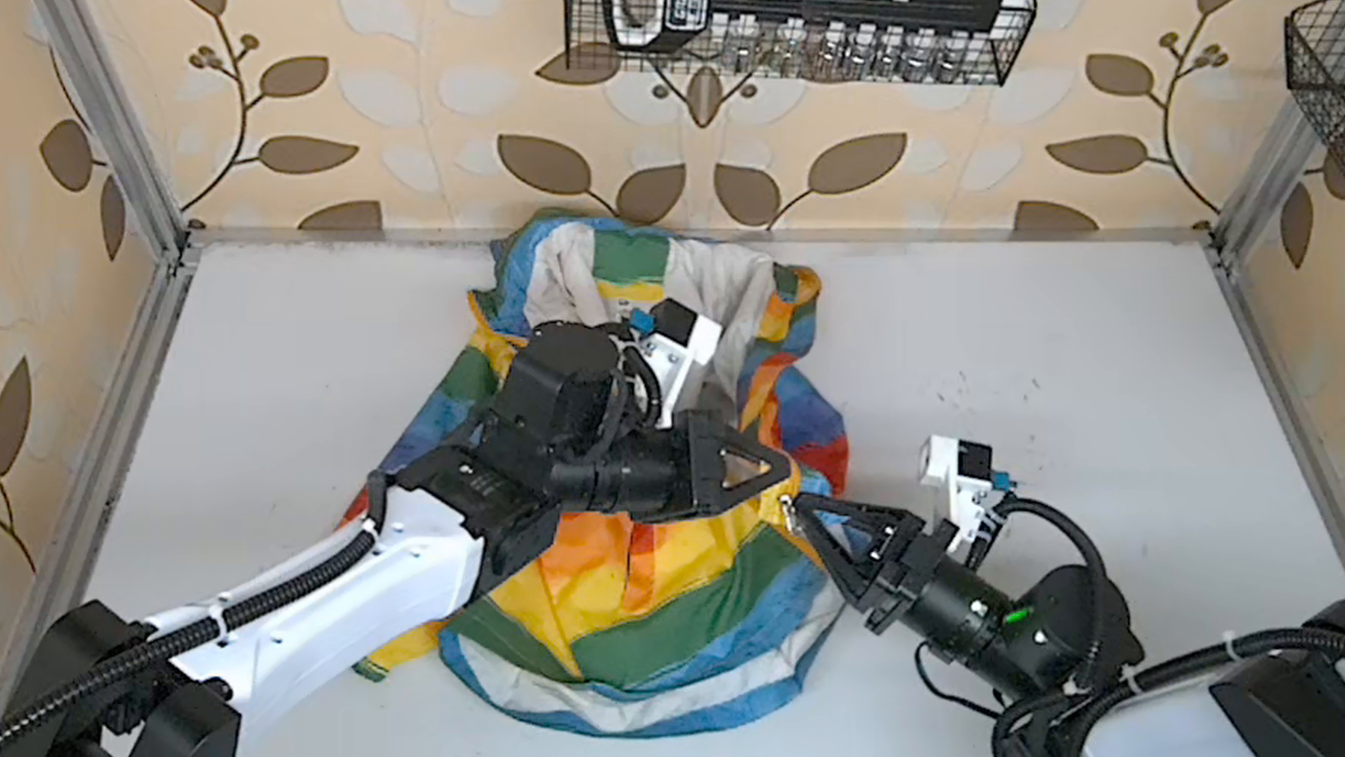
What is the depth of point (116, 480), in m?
1.054
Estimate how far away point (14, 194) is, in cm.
100.2
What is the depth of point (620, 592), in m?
0.939
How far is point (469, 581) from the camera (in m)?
0.606
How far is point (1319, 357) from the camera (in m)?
1.142
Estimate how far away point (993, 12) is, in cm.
84.8
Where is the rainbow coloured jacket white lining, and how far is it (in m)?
(717, 619), 0.924 m
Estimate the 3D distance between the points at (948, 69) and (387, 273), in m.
0.615
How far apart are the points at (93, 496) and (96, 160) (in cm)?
34.1
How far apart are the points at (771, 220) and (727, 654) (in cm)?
52.6
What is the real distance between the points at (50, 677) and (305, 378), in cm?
66.5
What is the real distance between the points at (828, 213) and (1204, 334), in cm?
40.6
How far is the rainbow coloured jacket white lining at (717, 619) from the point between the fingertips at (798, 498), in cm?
18.3
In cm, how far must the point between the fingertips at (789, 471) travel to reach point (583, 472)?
16.7
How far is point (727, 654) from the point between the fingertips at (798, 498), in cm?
18.5
